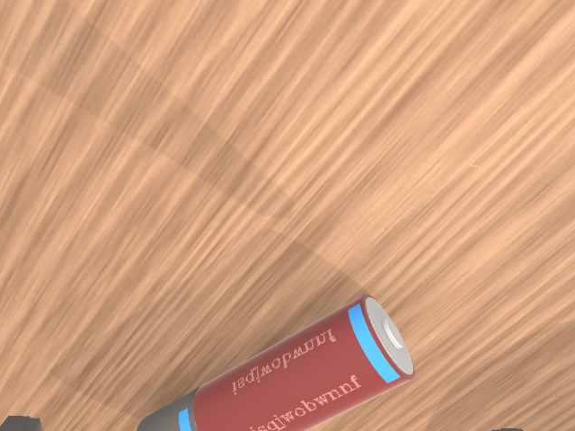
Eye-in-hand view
**Question:** Checking: how far is the battery @ 299,377 from my camera right now?
**Answer:** ~12.2 centimeters

**Question:** Find the distance between pixel 28,101 and the camera.
**Answer:** ~10.4 centimeters

**Question:** Roughly how far is the battery @ 299,377 from pixel 109,73 in the actual scene?
**Answer:** ~7.5 centimeters

**Question:** Estimate how far from the lens pixel 109,73 is.
**Answer:** ~10.2 centimeters

**Question:** From the camera, how far is pixel 404,280?
**Answer:** ~13.2 centimeters

**Question:** Which sits in front relative to the camera, pixel 168,1 or pixel 91,420?
**Answer:** pixel 168,1

**Question:** From this vantage point, how far off is pixel 107,15?
**Answer:** ~9.6 centimeters

**Question:** Along the viewing direction, how far away is pixel 30,153?
**Answer:** ~11.0 centimeters

